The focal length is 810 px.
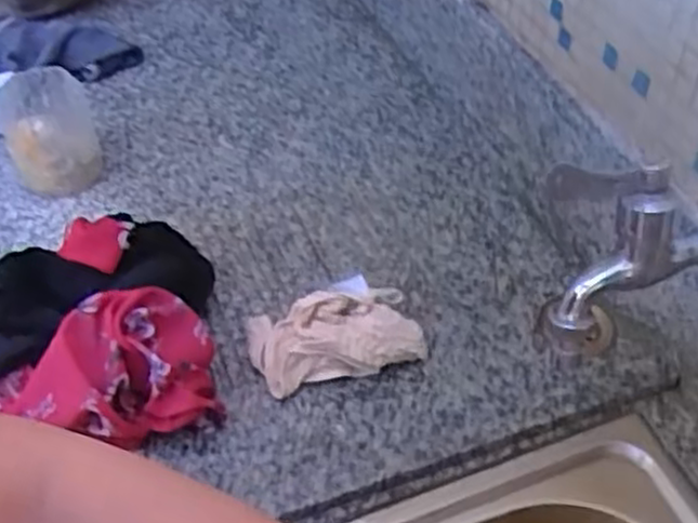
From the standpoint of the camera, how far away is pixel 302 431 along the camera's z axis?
69.7 centimetres

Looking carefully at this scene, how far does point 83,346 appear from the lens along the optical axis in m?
0.65

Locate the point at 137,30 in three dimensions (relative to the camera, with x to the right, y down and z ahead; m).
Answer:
(-0.302, -0.331, 1.159)

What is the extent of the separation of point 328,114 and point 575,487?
565 mm

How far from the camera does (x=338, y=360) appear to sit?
71.8 centimetres

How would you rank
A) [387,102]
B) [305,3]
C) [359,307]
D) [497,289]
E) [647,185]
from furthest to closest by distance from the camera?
[305,3]
[387,102]
[497,289]
[359,307]
[647,185]

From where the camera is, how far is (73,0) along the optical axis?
117.7cm

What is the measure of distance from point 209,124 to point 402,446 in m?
0.52

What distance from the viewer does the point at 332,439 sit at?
2.270ft

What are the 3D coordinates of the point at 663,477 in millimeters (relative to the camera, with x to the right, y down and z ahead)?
(258, 177, 667)

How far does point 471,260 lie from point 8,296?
17.57 inches

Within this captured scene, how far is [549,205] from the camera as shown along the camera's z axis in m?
0.85

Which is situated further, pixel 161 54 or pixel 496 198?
pixel 161 54

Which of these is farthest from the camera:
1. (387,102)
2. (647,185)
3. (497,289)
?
(387,102)

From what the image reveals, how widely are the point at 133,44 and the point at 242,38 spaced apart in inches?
6.13

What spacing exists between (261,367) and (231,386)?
0.104ft

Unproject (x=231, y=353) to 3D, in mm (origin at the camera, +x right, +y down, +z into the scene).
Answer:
(-110, 86, 753)

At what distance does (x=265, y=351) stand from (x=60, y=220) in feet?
1.02

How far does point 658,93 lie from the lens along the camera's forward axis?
67.4 centimetres

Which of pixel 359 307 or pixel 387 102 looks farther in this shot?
pixel 387 102

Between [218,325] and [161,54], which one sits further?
[161,54]

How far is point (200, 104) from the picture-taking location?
104.2cm

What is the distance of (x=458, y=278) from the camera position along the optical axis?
0.82 meters
